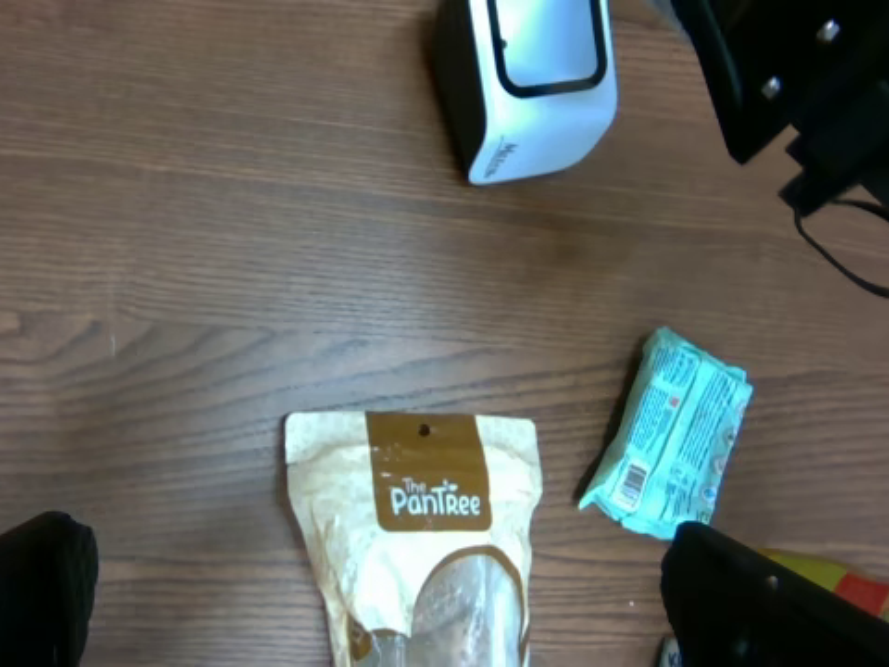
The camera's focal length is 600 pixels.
Question: From the wrist camera view, how far is the teal packet at pixel (654, 488) from the fingertips?
Answer: about 318 millimetres

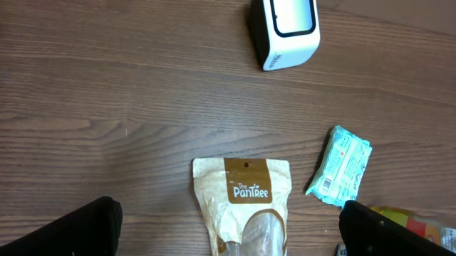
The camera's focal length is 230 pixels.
Question: From the wrist camera view, how far is the white barcode scanner at pixel (283, 18) from the fingertips?
Answer: about 315 millimetres

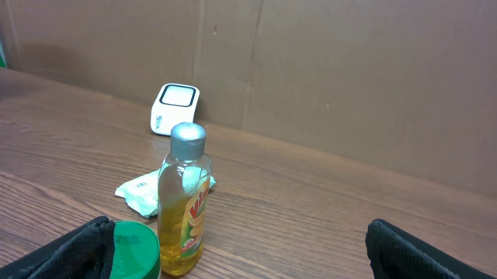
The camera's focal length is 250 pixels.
Question: From the wrist camera view, how far is the bottle at pixel (185, 170) from the fingertips?
Answer: about 140 millimetres

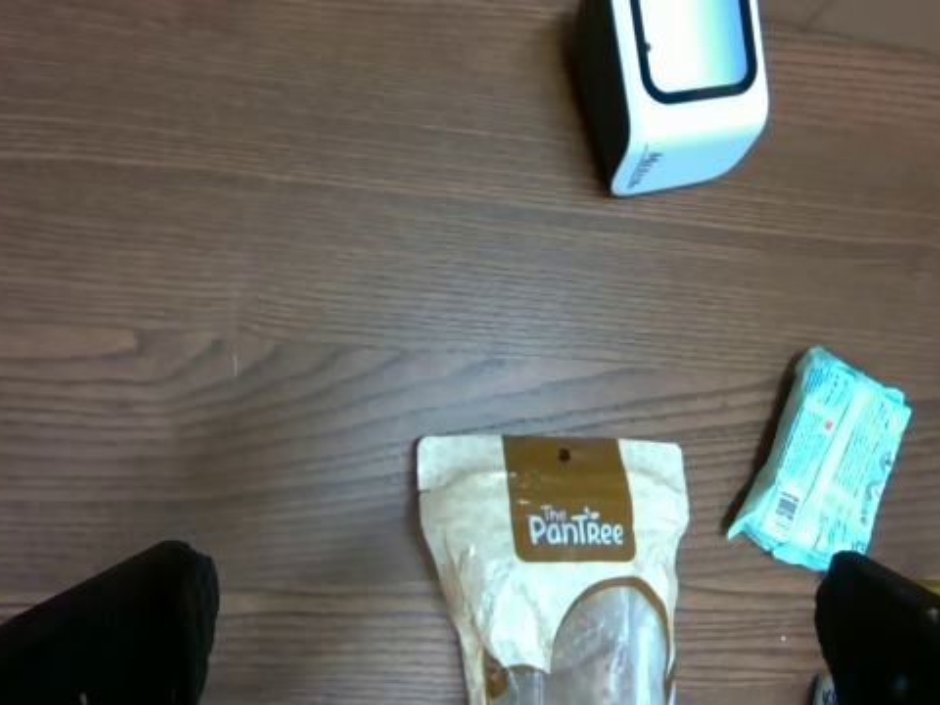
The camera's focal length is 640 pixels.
Question: From the wrist camera view, how far is the teal packet at pixel (811, 506) from the fingertips?
Answer: about 319 millimetres

